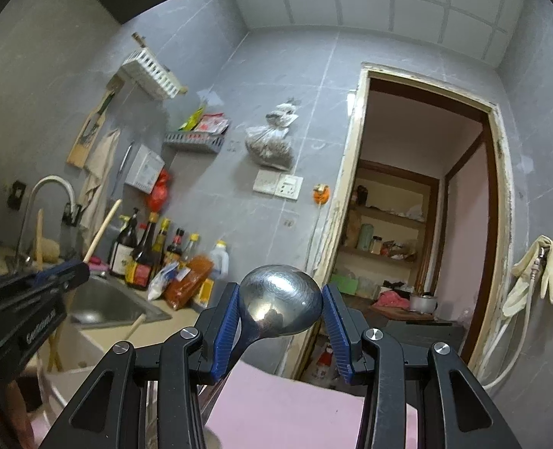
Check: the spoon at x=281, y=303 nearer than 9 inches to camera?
yes
